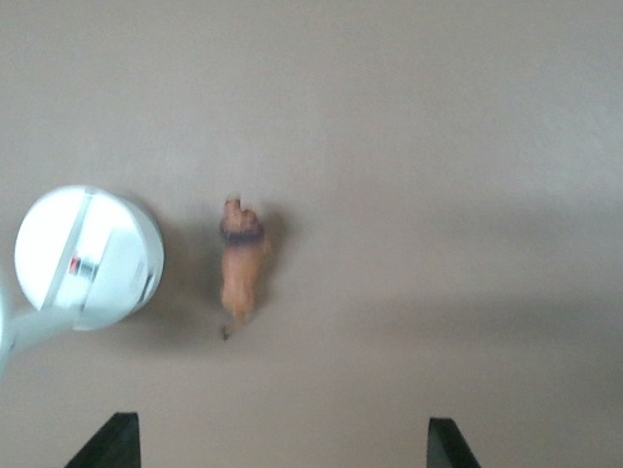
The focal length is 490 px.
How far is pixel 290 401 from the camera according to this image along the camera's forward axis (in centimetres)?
44.8

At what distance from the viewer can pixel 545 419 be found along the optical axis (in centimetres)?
43.3

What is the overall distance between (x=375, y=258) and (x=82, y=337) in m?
0.28

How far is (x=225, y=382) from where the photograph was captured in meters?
0.45

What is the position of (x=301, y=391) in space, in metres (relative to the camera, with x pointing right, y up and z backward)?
(-0.009, -0.146, -0.446)

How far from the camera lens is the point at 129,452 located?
142mm

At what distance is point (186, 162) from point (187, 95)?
0.06m

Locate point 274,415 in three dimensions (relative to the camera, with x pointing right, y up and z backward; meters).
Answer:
(-0.034, -0.170, -0.451)

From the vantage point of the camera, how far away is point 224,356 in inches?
17.66

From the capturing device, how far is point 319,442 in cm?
45.0

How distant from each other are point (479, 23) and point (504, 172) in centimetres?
12.4

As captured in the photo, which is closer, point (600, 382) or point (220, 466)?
point (600, 382)

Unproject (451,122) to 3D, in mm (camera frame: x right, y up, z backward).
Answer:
(118, 94, -415)

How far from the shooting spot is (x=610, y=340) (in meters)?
0.42

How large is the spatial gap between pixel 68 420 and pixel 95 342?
86 millimetres

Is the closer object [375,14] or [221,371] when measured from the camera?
[375,14]

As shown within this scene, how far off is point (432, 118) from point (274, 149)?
0.14 meters

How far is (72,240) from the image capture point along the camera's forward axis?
16.09 inches

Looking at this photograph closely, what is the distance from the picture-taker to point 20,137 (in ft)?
1.45

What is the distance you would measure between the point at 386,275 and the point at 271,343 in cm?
12.2

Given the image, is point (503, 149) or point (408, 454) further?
point (408, 454)
